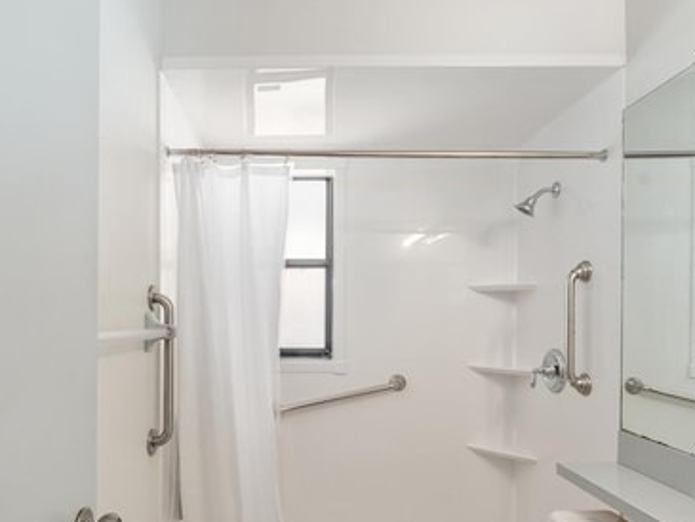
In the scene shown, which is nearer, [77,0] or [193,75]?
[77,0]

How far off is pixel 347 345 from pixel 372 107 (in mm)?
1091

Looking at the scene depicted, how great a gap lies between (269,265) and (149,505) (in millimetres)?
881

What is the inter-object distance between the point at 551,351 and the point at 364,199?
3.56 ft

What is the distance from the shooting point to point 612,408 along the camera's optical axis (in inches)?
68.7

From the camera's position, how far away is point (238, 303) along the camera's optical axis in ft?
6.12

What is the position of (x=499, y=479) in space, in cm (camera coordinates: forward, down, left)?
(254, 103, -70)

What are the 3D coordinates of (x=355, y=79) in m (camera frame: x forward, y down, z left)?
(1.88, -0.59, -0.01)

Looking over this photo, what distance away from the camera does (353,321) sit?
2.61 m

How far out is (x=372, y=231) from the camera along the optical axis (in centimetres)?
266

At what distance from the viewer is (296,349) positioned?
2.65 metres

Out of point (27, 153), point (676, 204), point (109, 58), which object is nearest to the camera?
point (27, 153)

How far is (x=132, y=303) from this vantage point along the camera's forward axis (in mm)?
1468

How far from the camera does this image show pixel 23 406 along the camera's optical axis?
536 millimetres

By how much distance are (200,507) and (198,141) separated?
1.50 meters

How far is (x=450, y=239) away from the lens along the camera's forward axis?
2.68 meters

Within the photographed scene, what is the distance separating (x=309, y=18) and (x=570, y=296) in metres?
1.27

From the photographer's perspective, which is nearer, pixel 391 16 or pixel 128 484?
pixel 128 484

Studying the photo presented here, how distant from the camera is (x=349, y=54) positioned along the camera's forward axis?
5.98 ft

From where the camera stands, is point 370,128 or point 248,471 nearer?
point 248,471

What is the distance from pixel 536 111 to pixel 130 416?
5.95 ft

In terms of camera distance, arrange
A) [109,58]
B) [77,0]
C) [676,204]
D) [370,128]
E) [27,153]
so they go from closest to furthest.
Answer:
1. [27,153]
2. [77,0]
3. [109,58]
4. [676,204]
5. [370,128]

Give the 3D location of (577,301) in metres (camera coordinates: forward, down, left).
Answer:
(2.01, 0.15, -0.80)
